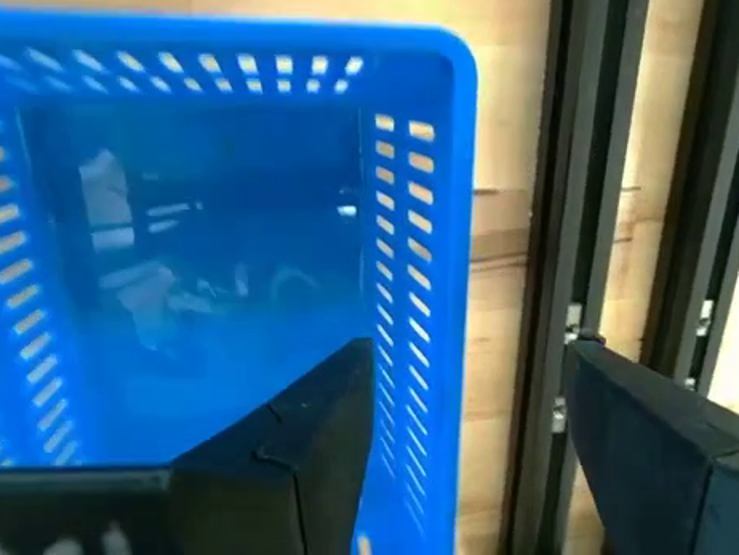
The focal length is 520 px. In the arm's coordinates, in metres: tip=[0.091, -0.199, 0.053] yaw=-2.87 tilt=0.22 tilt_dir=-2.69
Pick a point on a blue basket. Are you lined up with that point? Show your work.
Blue basket: pixel (187, 178)
Where the gripper would land: (462, 339)
Offset right in the picture ≈ -0.065 m
Offset up in the picture ≈ 0.031 m
Picture right, in the arm's axes = (cos(yaw), sin(yaw)) = (cos(-2.87), sin(-2.87)) = (-0.963, -0.268)
Picture up, in the arm's axes = (-sin(yaw), cos(yaw)) = (0.268, -0.963)
Move = offset right × picture right + offset up × picture up = -0.065 × (-0.963, -0.268) + 0.031 × (0.268, -0.963) = (0.071, -0.012) m
New position = tip + move = (0.091, -0.199) + (0.071, -0.012) = (0.162, -0.211) m
Length of the move = √(0.071² + (-0.012)²) = 0.072 m
Lined up (within 0.02 m)? 0.072 ≥ 0.02, so no
